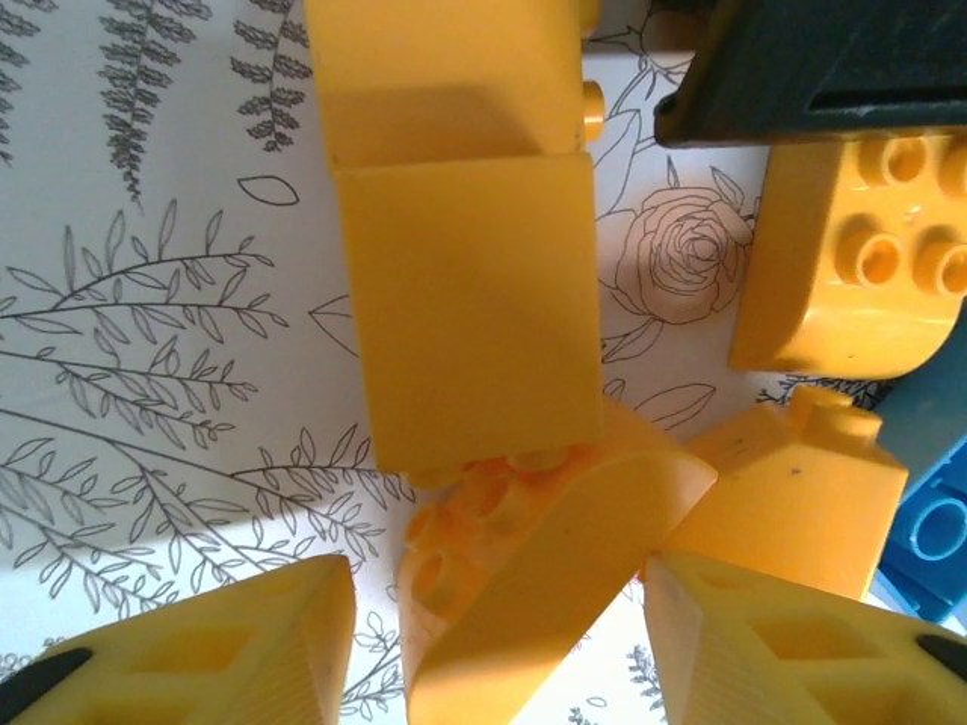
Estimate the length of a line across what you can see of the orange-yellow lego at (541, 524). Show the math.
Physical size ≈ 5.3 cm
Edge pixels: (406, 684), (635, 414)
Size in the image = sqrt((635 - 406)^2 + (684 - 414)^2) = 354 px
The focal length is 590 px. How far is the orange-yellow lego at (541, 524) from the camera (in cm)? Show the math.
Depth = focal length * physical size / size in the image = 590 * 5.3 / 354 = 8.8 cm
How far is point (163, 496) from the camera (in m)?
0.10
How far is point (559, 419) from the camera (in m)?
0.08
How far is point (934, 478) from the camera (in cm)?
11.0
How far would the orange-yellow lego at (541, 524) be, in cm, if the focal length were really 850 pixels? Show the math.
Depth = focal length * physical size / size in the image = 850 * 5.3 / 354 = 12.7 cm
